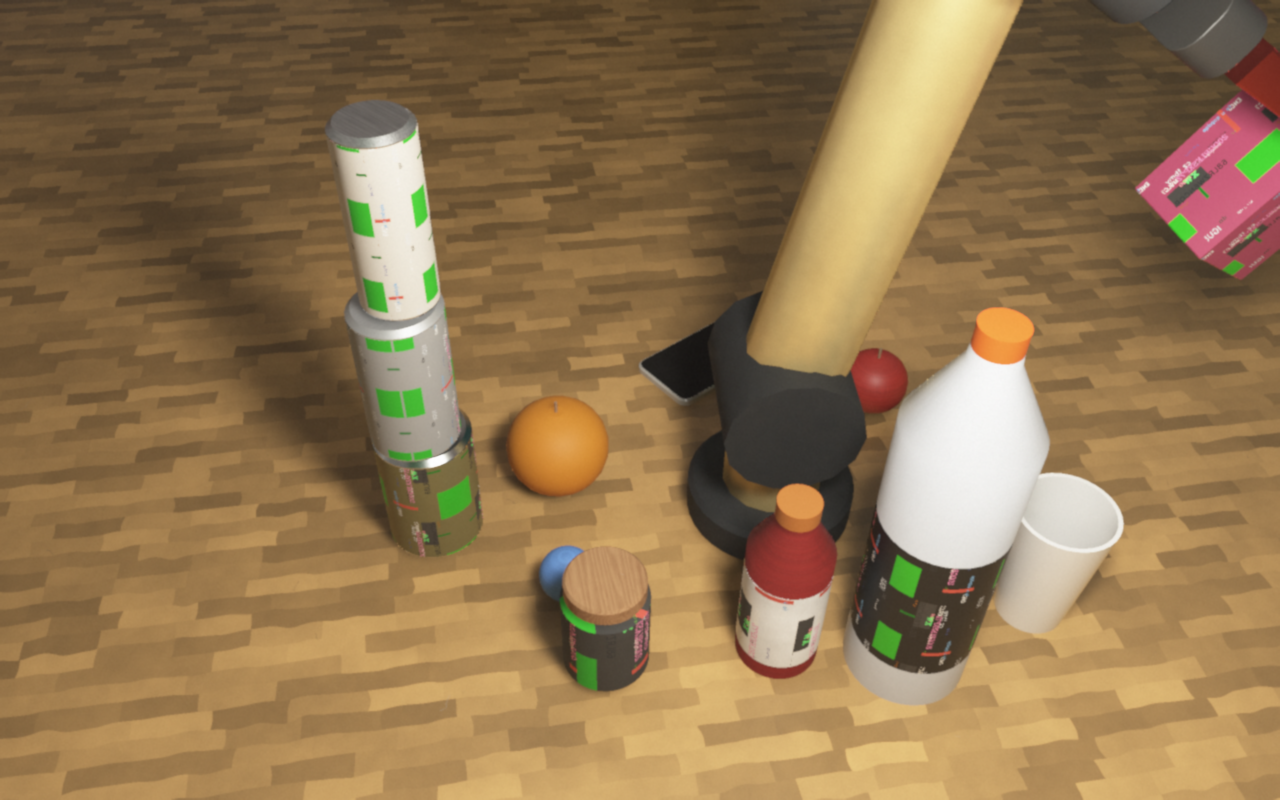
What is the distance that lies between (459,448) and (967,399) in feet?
1.220

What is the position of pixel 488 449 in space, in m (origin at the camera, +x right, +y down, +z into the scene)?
(-0.132, 0.043, 0.951)

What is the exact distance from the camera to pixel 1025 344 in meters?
0.586

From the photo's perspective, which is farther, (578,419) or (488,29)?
(488,29)

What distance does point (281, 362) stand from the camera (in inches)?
40.58

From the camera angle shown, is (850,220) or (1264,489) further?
(1264,489)

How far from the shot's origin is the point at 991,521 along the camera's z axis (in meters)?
0.638

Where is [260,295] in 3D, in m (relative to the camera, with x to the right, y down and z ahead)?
(-0.385, -0.106, 1.105)

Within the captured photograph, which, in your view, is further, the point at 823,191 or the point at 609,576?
the point at 609,576

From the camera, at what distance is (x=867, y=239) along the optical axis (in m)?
0.683

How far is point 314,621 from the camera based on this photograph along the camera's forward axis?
817 mm

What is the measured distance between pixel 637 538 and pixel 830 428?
0.646 feet

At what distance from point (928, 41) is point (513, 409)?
20.41 inches

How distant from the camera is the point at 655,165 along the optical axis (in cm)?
130.1

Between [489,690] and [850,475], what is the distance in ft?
1.097

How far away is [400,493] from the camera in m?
0.810

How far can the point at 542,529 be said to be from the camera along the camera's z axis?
0.886m
